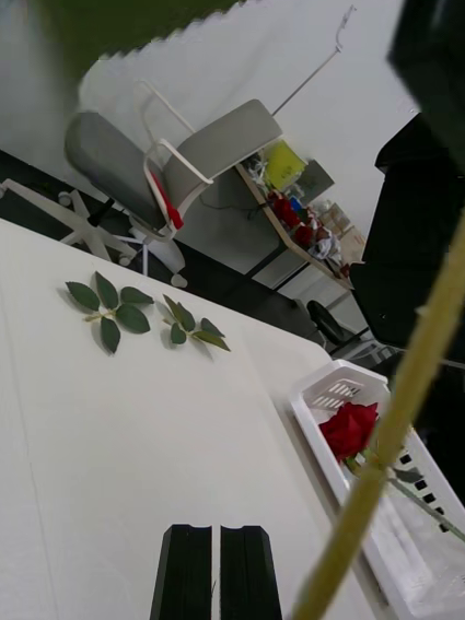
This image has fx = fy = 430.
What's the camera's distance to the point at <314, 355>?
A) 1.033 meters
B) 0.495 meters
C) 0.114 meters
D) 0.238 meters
A
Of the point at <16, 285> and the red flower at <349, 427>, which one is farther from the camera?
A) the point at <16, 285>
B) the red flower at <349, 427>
B
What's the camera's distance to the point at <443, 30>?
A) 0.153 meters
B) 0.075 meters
B
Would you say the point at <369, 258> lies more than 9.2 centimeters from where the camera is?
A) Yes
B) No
A
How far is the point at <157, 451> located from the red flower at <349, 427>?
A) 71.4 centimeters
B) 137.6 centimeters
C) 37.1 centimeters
C
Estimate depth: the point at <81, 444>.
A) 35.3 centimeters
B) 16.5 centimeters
A
